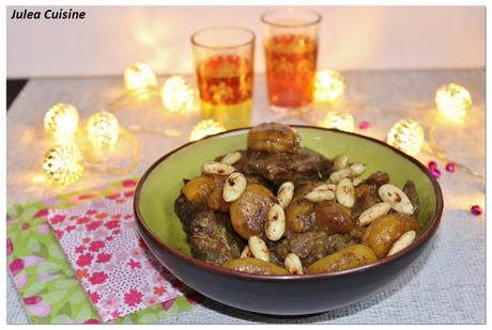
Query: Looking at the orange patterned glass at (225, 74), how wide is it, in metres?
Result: 0.055m
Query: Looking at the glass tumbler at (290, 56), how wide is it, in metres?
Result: 0.054m
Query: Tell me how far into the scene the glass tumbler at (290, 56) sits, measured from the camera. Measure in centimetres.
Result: 108.2cm
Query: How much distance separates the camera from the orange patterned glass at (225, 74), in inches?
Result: 40.3in
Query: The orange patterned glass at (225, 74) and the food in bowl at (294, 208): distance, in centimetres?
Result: 27.9cm
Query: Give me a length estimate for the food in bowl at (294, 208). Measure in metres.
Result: 0.183m
